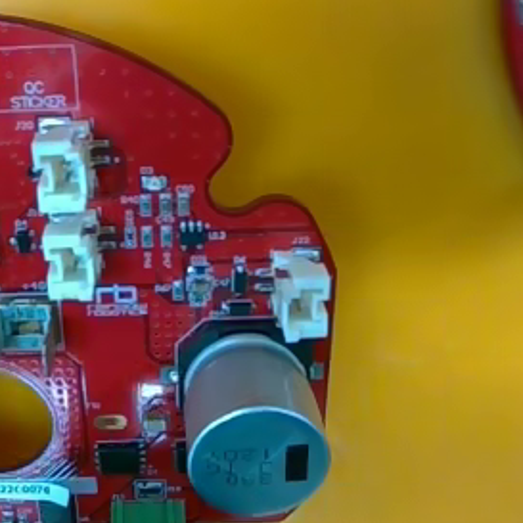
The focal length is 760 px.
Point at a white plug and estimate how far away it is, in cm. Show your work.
Pixel: (303, 295)
Endpoints: (302, 255), (302, 340)
Size in pixels = 340 − 255 = 85 px
Physical size ≈ 1.1 cm
Distance from the camera = focal length × physical size ÷ size in pixels = 760 × 1.1 ÷ 85 = 9.8 cm
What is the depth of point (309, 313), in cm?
9.6
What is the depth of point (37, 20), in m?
0.098
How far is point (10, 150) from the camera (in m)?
0.093
